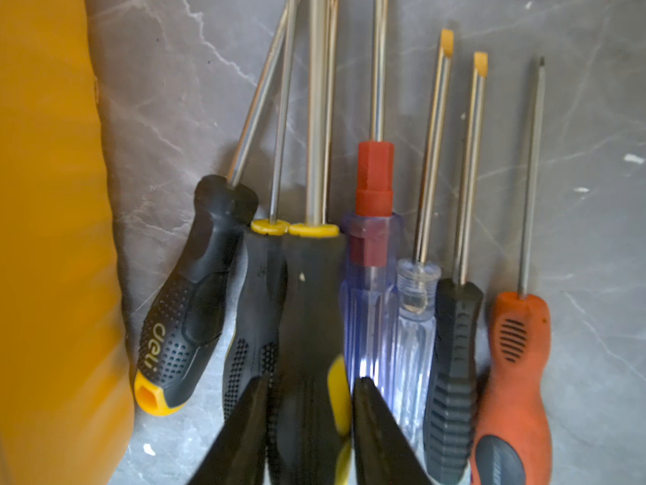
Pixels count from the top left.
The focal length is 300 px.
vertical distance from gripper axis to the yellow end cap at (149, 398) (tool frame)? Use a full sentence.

The TCP, moving up or down in the tool frame to center on the yellow end cap at (149, 398), needs to go 1.4 centimeters down.

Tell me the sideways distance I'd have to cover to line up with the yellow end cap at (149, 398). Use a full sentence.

Taken left-right from the claw, the yellow end cap at (149, 398) is located 5.5 centimeters to the left.

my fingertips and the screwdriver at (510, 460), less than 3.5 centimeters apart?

No

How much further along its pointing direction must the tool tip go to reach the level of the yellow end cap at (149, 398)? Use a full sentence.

Measured along the approach axis, the fingertips are short of the yellow end cap at (149, 398) by 0.8 centimeters.

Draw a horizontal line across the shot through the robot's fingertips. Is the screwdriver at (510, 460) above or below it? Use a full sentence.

The screwdriver at (510, 460) appears below the robot's fingertips in the shot.

